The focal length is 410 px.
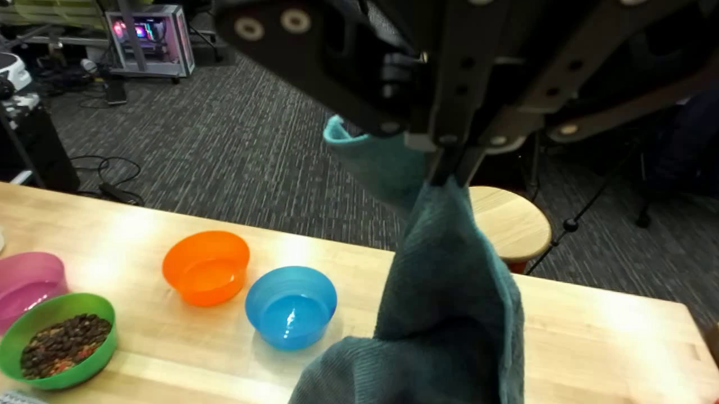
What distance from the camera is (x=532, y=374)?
0.552 metres

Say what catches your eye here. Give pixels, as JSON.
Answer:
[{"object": "cloth", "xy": [444, 280]}, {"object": "blue bowl", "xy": [291, 308]}, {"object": "orange bowl", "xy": [207, 268]}]
